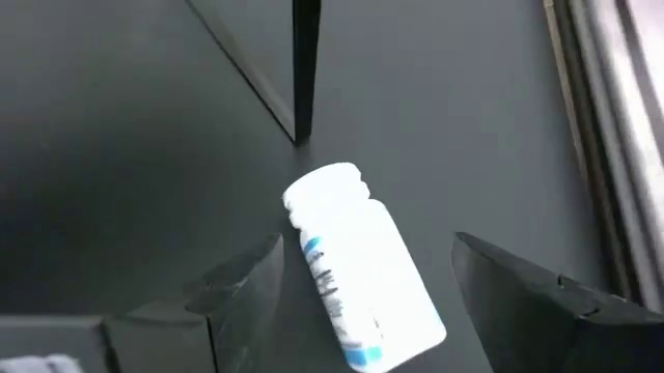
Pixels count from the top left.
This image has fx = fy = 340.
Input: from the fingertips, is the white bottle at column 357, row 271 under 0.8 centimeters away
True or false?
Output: false
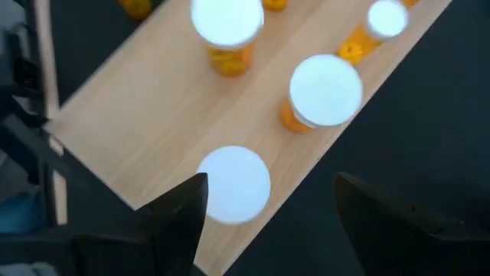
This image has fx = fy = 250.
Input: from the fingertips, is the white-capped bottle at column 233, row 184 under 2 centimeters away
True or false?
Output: false
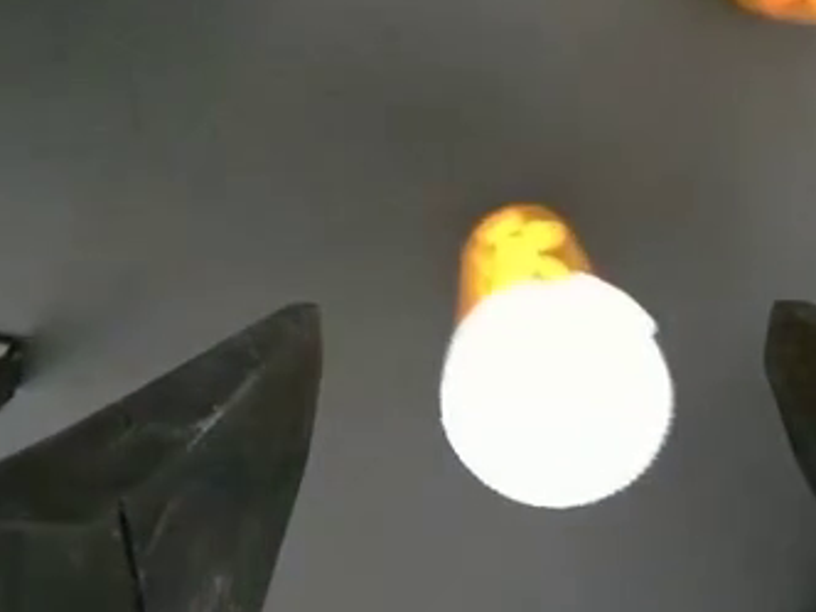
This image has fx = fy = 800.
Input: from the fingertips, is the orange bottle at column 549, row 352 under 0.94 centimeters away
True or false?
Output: false
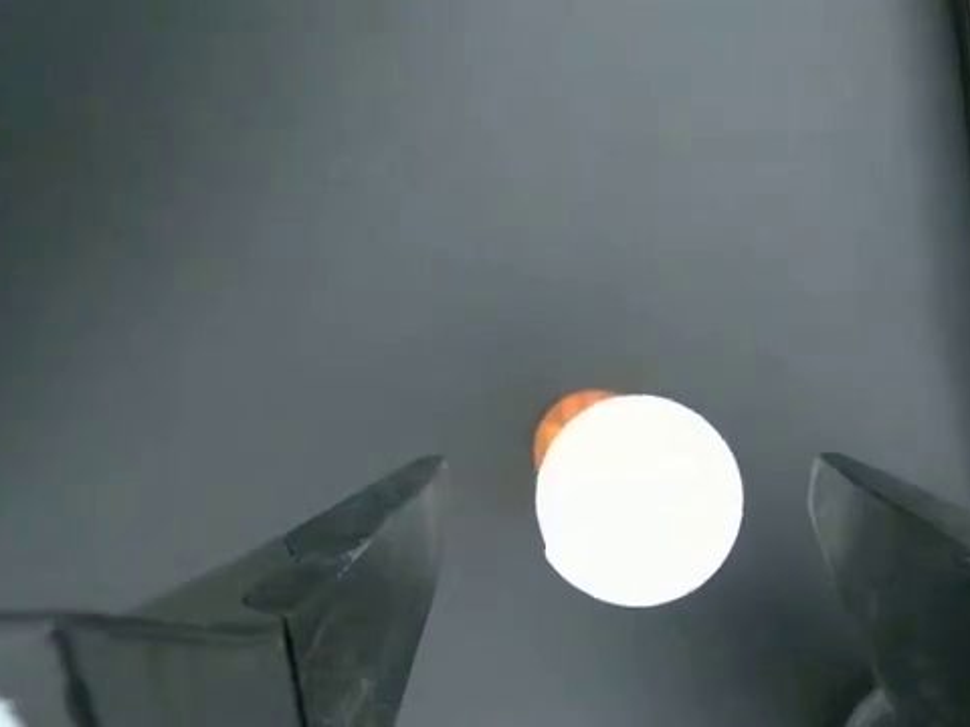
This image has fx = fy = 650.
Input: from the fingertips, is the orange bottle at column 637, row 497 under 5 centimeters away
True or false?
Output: true
